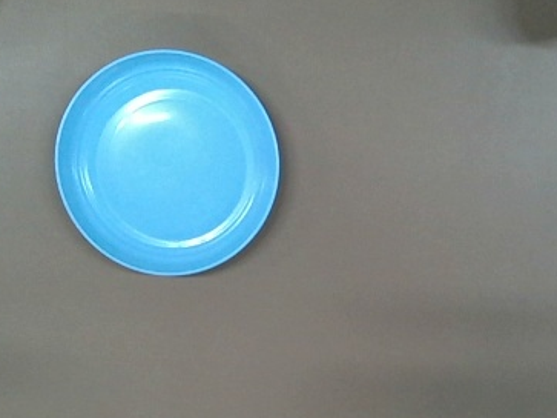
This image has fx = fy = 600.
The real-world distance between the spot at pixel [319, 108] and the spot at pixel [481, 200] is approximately 6.9 inches.
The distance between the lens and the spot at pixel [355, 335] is 22.6 inches.
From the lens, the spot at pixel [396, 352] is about 22.7 inches away.
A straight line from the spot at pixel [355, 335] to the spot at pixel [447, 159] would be 7.4 inches long.
